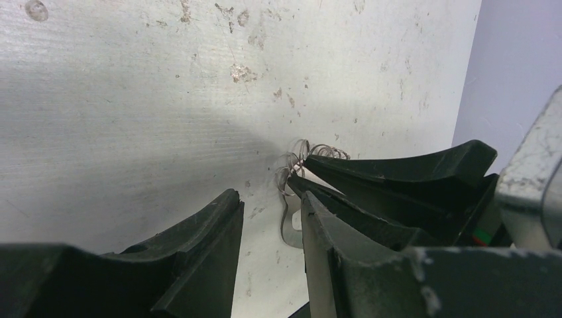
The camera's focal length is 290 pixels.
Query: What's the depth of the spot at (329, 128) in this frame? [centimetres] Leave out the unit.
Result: 26.7
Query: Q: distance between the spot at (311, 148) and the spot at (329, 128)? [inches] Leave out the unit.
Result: 1.2
